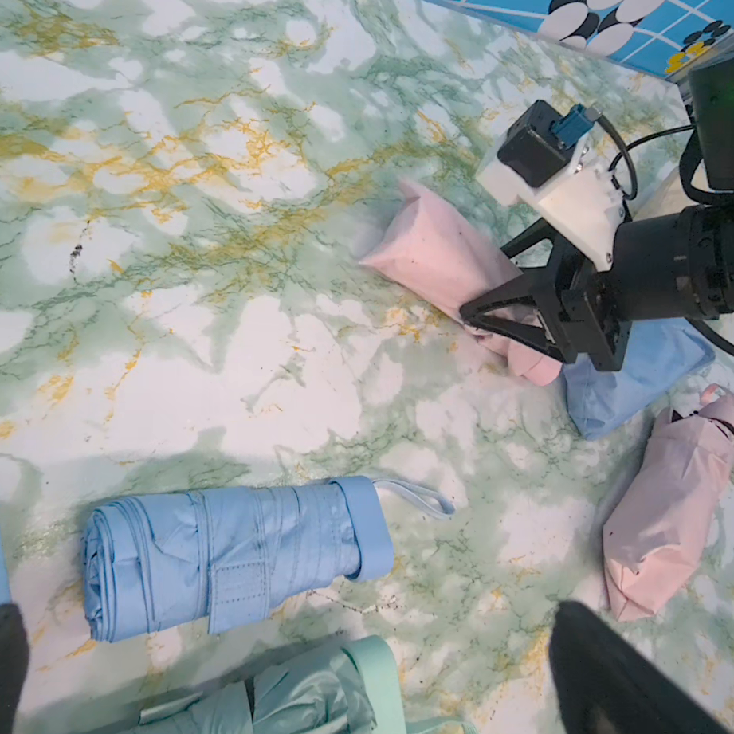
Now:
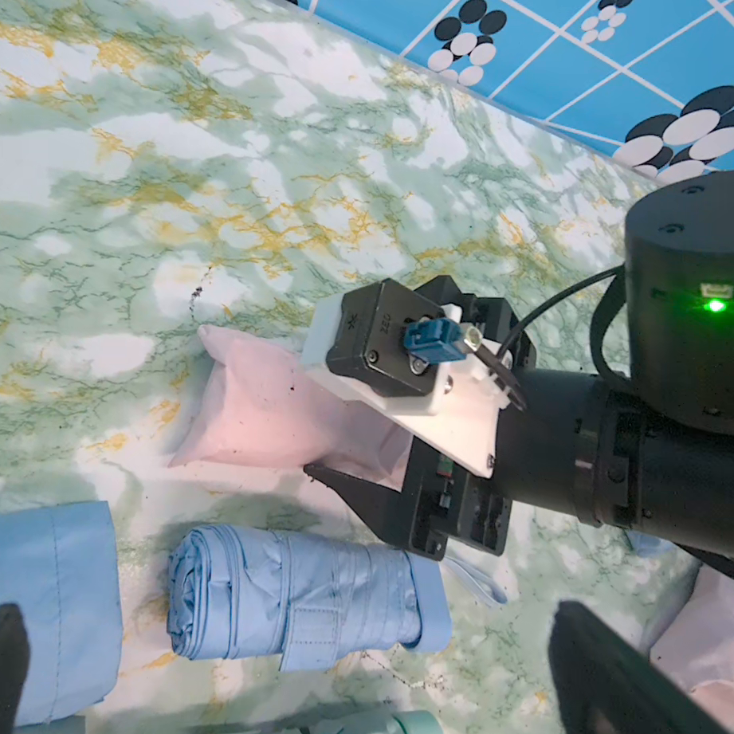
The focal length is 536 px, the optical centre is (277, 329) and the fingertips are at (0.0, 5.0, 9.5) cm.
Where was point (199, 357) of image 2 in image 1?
[87, 322]
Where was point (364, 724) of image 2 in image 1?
[309, 664]
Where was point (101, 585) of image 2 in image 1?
out of view
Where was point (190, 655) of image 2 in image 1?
[107, 638]
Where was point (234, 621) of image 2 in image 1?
[149, 596]
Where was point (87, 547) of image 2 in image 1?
out of view
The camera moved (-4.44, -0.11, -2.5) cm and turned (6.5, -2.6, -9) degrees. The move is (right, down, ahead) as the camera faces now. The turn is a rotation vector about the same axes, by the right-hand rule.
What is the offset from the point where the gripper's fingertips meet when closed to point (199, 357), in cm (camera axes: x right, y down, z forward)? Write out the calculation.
Same point in image 1: (87, 322)
Lens distortion: small
Without the rotation = (87, 322) rotated by (-6.5, 2.6, 9) degrees = (112, 355)
Disparity in x = 112 - 199 = -87 px
Pixels from centre = 112 - 277 = -165 px
Depth = (focal length · move right - pixels from centre · move ahead) / disparity = (536 · (-4.44) - (-165) · (-2.5)) / (-87) = (-2379.84 - 412.5) / (-87) = -2792.34 / (-87) = 32.1 cm
Right of the camera = (x - centre x) · depth / focal length = (199 - 277) · 32.1 / 536 = -4.7 cm
Down from the camera = (y - centre y) · depth / focal length = (357 - 329) · 32.1 / 536 = 1.7 cm
Offset = (right, down, depth) - fingertips = (-4.7, 1.7, 32.1) - (0.0, 5.0, 9.5) = (-4.7, -3.3, 22.6) cm
Between the fingers? no
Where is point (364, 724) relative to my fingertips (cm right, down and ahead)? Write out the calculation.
Same point in image 1: (309, 664)
Lens distortion: small
Without the rotation = (309, 664) rotated by (-6.5, 2.6, 9) degrees = (275, 759)
Disparity in x = 275 - 364 = -89 px
Pixels from centre = 275 - 277 = -2 px
Depth = (focal length · move right - pixels from centre · move ahead) / disparity = (536 · (-4.44) - (-2) · (-2.5)) / (-89) = (-2379.84 - 5) / (-89) = -2384.84 / (-89) = 26.8 cm
Right of the camera ≈ 4.3 cm
Down from the camera ≈ 18.6 cm
Offset = (right, down, depth) - fingertips = (4.3, 18.6, 26.8) - (0.0, 5.0, 9.5) = (4.3, 13.6, 17.3) cm
Between the fingers? no
